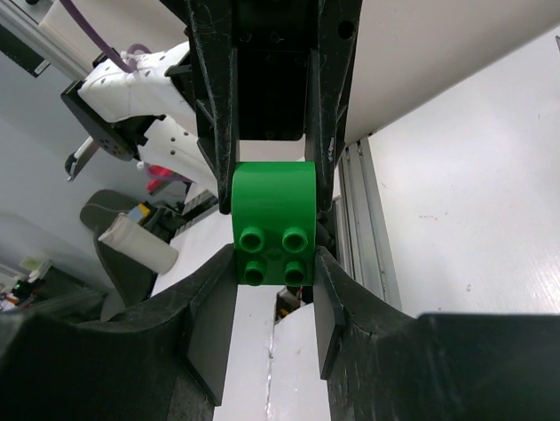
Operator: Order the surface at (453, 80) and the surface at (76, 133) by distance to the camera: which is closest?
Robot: The surface at (453, 80)
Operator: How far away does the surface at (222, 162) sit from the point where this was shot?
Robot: Approximately 14.4 centimeters
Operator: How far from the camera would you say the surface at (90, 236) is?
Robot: Approximately 268.3 centimeters
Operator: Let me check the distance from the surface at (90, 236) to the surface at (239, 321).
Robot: Approximately 246.6 centimeters
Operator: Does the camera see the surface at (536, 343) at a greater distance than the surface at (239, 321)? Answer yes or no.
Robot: No
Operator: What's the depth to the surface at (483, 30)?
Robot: Approximately 59.8 centimeters
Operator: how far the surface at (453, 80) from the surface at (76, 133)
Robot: Approximately 262.2 centimeters
